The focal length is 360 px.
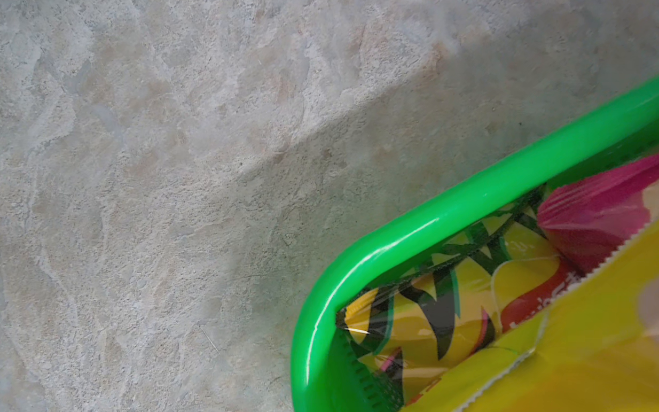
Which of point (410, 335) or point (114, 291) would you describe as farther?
point (114, 291)

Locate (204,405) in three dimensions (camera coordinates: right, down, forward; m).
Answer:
(-0.086, 0.130, 0.224)

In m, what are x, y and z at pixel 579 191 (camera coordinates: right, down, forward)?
(0.104, -0.004, 0.186)

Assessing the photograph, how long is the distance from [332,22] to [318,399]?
22.9 centimetres

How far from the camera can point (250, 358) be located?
0.235 metres

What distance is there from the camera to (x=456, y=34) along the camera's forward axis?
0.963 ft

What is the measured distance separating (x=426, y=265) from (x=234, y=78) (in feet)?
0.549

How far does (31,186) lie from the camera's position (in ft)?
0.672

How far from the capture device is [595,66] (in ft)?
1.050

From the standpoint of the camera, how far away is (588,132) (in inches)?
7.44

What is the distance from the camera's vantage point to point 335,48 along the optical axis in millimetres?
269

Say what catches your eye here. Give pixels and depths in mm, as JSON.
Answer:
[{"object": "magenta bag", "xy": [635, 191], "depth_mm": 170}, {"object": "black-striped bag", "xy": [440, 308], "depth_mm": 177}]

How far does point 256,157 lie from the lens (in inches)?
9.76

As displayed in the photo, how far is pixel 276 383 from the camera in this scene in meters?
0.239

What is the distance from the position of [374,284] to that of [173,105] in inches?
6.74

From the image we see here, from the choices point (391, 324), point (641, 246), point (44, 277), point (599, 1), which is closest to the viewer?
point (641, 246)

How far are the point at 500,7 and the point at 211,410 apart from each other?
33.5cm

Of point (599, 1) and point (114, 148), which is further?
point (599, 1)
